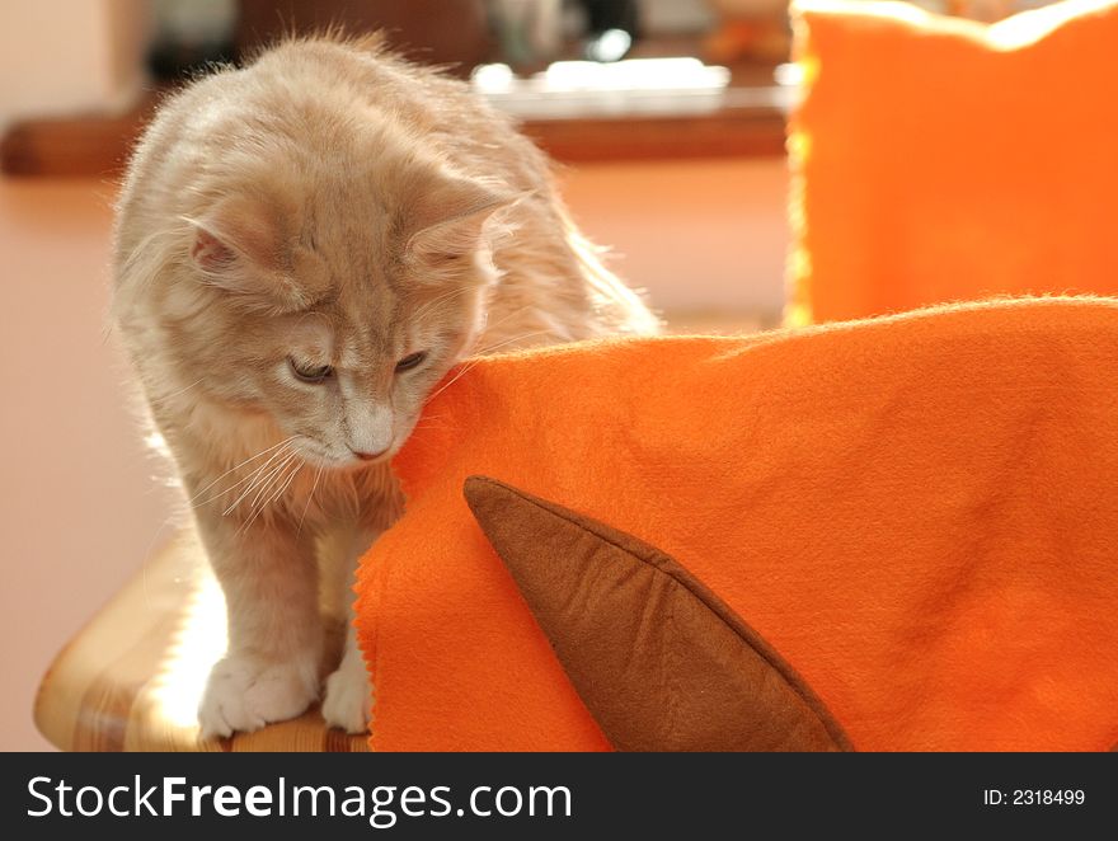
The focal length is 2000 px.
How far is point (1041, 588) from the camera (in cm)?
62.6
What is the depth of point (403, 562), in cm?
64.6
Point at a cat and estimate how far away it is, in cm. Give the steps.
Pixel: (325, 320)
Edges: (229, 732), (381, 41)
Size in the image = sqrt((381 - 229)**2 + (732 - 41)**2) = 708 px
Real size ~ 25.0 cm
Depth = focal length * real size / size in the image = 2000 * 25.0 / 708 = 70.6 cm
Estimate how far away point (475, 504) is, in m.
0.631
